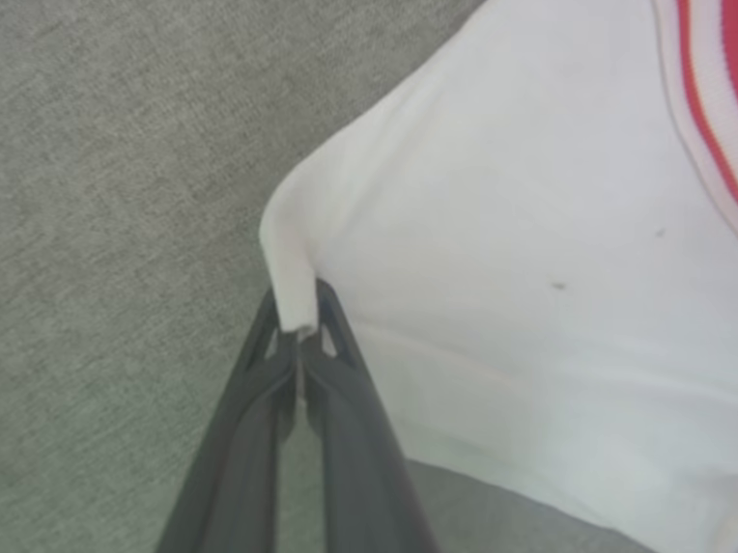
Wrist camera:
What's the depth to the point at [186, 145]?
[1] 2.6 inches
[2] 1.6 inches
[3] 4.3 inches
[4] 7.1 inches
3
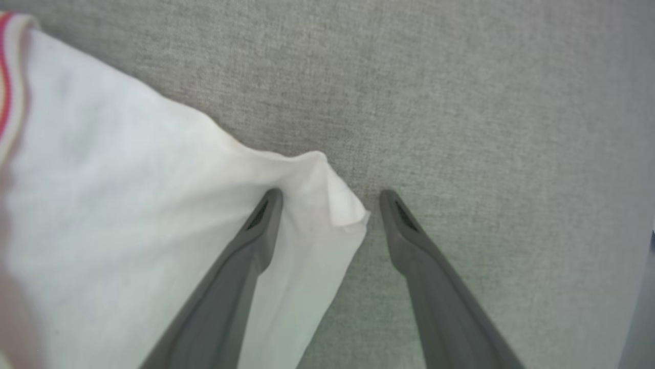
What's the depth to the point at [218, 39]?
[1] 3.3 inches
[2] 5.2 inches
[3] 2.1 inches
1
